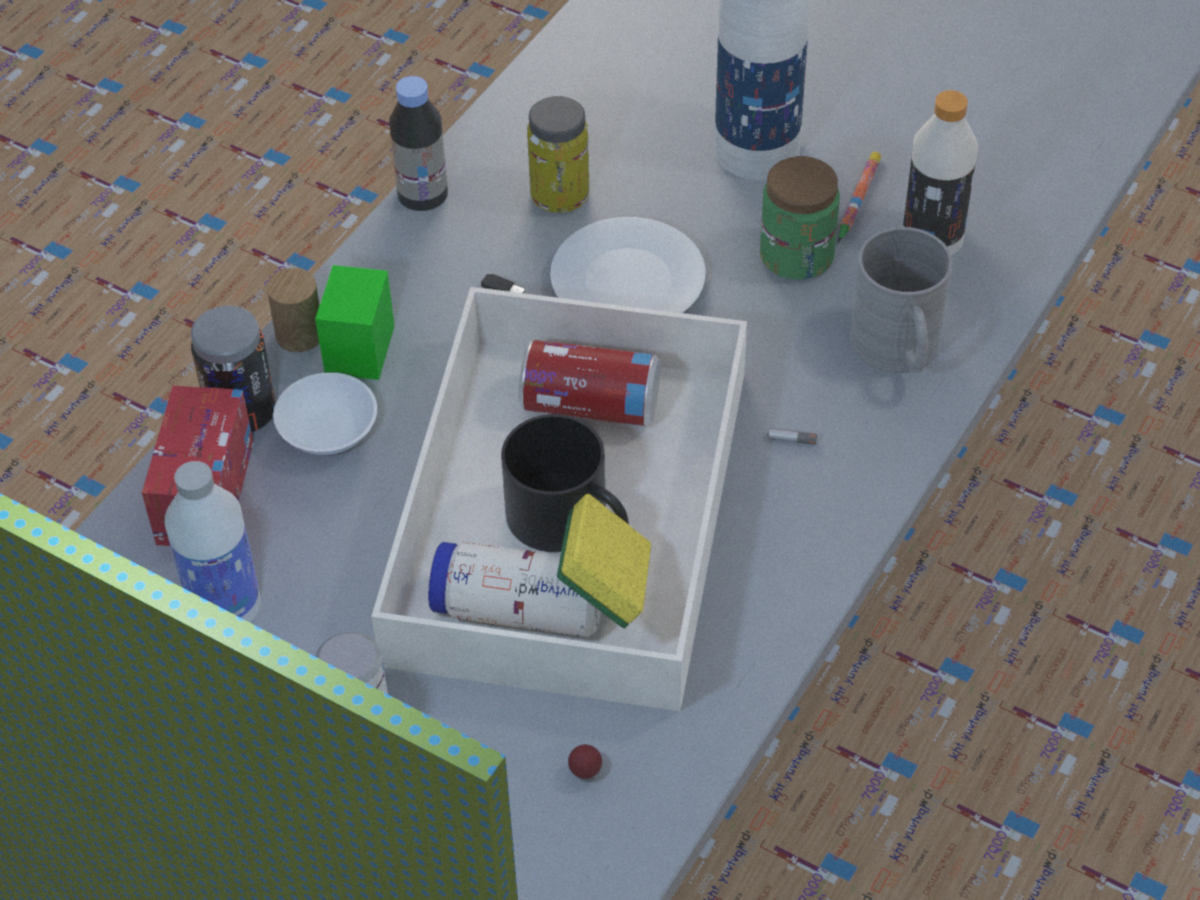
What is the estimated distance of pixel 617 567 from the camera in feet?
6.201

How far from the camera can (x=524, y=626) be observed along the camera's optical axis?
1.932 m

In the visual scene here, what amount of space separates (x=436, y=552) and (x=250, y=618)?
0.178 metres

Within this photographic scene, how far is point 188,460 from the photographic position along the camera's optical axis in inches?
78.31

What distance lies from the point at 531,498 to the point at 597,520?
68 mm

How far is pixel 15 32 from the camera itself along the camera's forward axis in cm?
360.6

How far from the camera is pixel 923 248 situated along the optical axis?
2122 millimetres

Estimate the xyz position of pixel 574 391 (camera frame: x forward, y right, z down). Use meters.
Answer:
(2.063, -0.023, -0.053)

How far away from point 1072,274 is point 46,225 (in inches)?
66.20

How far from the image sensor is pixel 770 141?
2271 millimetres

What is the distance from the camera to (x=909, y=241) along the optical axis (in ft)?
6.963

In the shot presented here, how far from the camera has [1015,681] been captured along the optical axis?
2804 mm

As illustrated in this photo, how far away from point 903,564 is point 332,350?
1.049m

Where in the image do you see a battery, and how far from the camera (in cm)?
[792, 436], 208.4 cm

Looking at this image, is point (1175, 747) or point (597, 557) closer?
point (597, 557)

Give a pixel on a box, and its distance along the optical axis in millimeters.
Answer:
(200, 437), 2005 millimeters

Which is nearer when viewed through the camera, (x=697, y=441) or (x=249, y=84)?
(x=697, y=441)

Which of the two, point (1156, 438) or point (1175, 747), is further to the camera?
point (1156, 438)

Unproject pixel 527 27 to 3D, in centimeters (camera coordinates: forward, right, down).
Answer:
(359.6, -11.5, -66.9)
